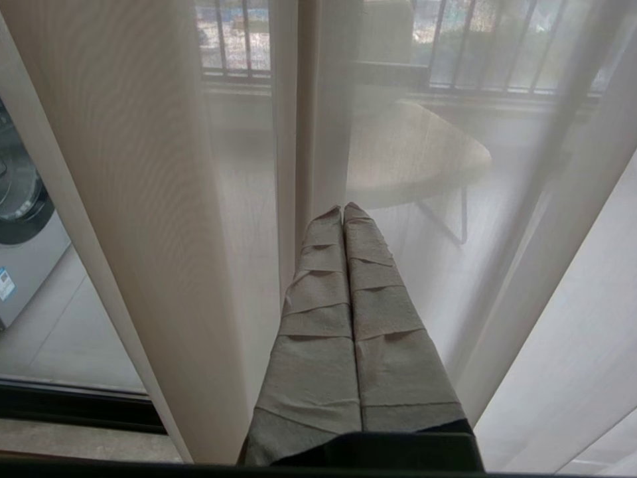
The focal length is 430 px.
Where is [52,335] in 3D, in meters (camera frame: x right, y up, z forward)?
(-0.823, -0.301, 1.296)

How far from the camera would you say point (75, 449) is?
102.4 cm

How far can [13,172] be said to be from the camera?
4.005ft

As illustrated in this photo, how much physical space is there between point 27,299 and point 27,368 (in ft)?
0.756

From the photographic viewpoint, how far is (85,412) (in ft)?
3.532

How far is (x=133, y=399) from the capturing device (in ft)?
3.505

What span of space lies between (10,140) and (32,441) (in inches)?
32.30

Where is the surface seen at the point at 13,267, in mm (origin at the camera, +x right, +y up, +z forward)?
(-908, -87, 1245)

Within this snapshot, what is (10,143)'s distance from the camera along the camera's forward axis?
3.911 feet

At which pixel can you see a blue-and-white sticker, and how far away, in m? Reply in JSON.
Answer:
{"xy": [4, 283], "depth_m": 1.217}

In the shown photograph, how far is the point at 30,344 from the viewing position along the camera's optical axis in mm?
1274

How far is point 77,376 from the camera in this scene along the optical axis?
3.951 feet

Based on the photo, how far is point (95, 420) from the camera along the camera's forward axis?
1071 mm
